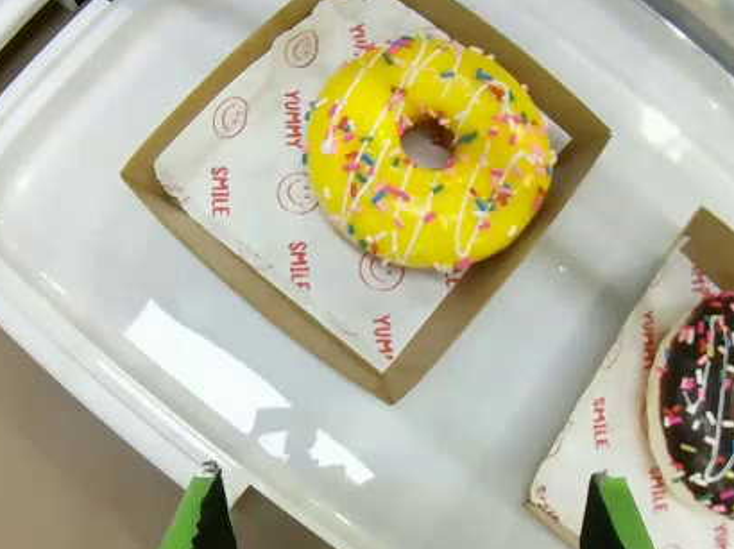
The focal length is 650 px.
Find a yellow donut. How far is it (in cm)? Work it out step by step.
Pixel: (414, 215)
Endpoints: (342, 69), (513, 240)
Size in pixels = √((513 - 342)² + (240 - 69)²) = 242 px
Real size ≈ 9.1 cm
Depth = focal length × real size / size in pixels = 650 × 9.1 / 242 = 24.4 cm
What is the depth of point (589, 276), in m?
0.257
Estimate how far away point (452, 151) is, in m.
0.244
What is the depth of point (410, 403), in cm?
24.3
